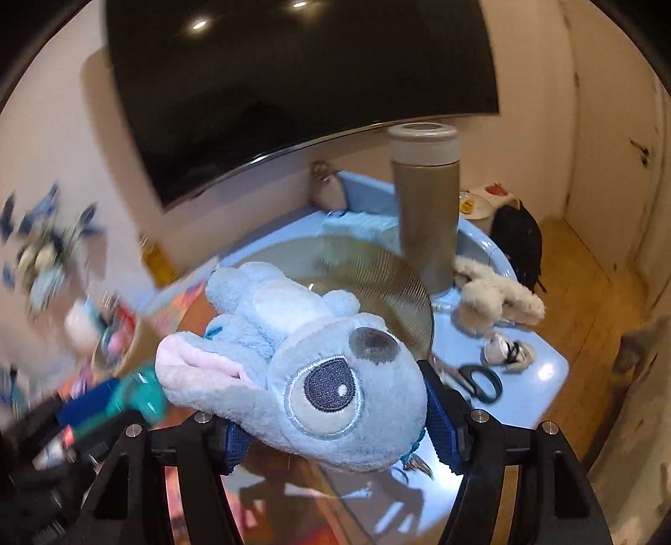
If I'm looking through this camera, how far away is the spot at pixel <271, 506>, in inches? about 6.7 inches
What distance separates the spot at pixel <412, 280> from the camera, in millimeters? about 270 millimeters
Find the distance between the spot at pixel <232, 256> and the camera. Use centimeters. about 48.5 centimeters
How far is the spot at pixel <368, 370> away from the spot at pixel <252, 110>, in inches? about 16.6 inches
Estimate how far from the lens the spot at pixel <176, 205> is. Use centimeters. about 34.2 centimeters
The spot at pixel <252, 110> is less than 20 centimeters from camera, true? no
